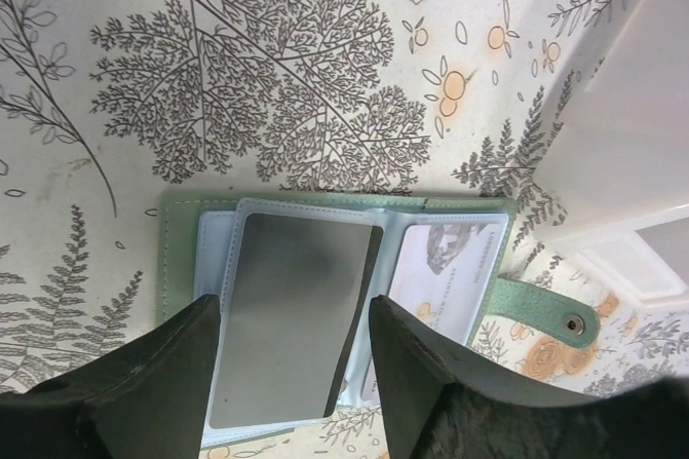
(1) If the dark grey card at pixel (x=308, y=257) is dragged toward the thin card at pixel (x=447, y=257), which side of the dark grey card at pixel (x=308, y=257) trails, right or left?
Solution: Left.
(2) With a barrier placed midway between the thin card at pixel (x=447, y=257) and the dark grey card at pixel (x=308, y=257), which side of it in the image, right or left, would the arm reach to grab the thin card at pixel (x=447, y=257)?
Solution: Right.
